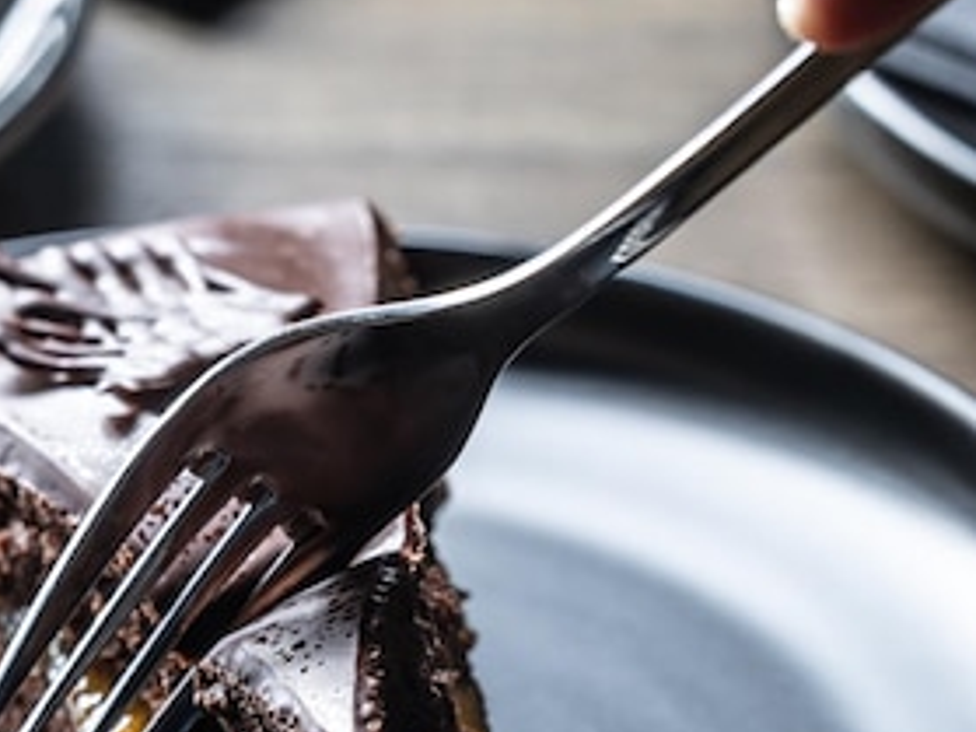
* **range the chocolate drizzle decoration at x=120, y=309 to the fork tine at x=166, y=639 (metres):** 0.062
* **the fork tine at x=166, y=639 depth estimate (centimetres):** 53.5
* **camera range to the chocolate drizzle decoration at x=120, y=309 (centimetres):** 58.3
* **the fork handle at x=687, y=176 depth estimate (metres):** 0.540
